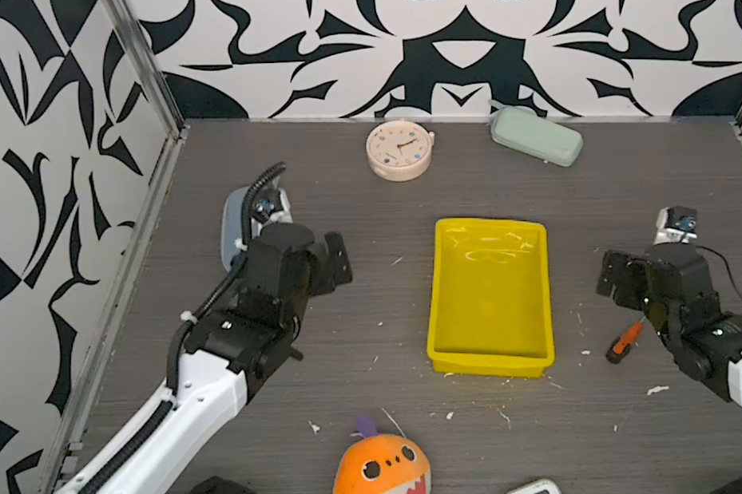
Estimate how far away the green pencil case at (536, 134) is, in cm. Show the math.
Edges: (490, 116), (582, 153)
True size ~ 19.9 cm
Size in pixels = sqrt((582 - 490)**2 + (153 - 116)**2) = 99 px
Focal length ~ 610 px
Depth = focal length * true size / size in pixels = 610 * 19.9 / 99 = 122.6 cm
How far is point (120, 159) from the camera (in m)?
1.095
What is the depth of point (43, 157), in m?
0.879
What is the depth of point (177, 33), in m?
1.127
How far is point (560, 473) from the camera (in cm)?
81.1
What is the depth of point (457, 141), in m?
1.204
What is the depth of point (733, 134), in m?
1.242
